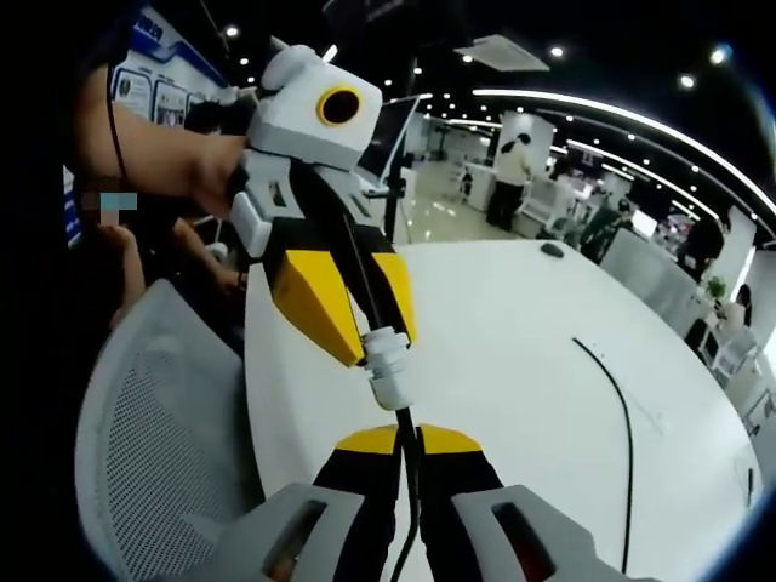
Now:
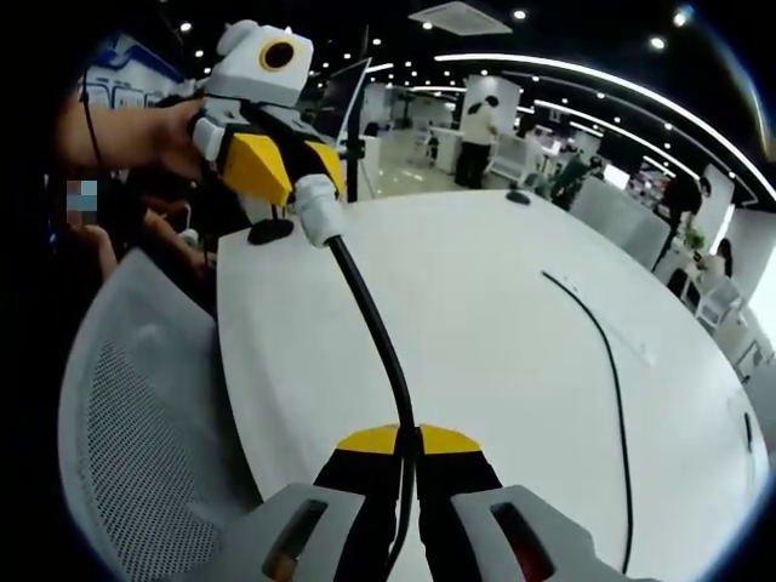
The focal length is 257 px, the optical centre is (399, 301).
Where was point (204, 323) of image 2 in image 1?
[230, 360]
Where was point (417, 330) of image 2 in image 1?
[449, 399]
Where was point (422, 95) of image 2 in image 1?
[458, 128]
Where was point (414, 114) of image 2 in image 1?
[449, 147]
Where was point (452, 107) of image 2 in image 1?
[487, 142]
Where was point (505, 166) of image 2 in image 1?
[536, 209]
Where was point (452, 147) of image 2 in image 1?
[486, 185]
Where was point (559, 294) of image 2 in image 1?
[586, 361]
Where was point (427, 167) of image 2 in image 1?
[459, 203]
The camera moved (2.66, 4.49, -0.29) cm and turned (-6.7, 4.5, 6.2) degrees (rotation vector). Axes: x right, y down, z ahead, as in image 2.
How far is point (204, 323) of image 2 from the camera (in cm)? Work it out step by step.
In image 1: (230, 360)
Lens distortion: too large to triangulate
Depth ≈ 27.7 cm
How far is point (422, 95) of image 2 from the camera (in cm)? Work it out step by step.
In image 1: (458, 128)
Lens distortion: too large to triangulate
Depth ≈ 447.0 cm
